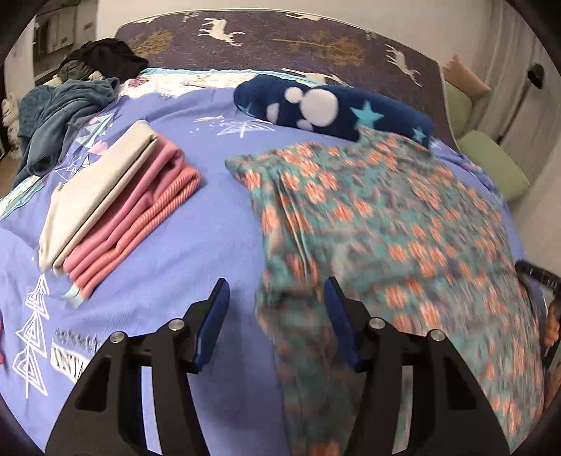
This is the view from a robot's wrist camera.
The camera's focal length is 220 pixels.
hey which is further back, the surface at (304, 113) or the surface at (314, 148)
=> The surface at (304, 113).
Work out how far the surface at (172, 190) is from the camera's viewpoint. [mm] Roughly is fine.
=> 186 mm.
how far is it the surface at (451, 299) to the surface at (365, 366)
[mm] Roughly is fine.
=> 139 mm.
How far back from the lens is the surface at (399, 234) in mm? Roughly is fine.
=> 172 mm.
Can you tell how far the surface at (365, 366) is from the camera in mm? Roughly is fine.
=> 61 mm.
Tell me the distance from the camera to the surface at (451, 299). [mm] Roughly is fine.
=> 134 mm.
Tell me if the surface at (368, 133) is beyond 600 mm from the camera. (Y/N)
=> N.
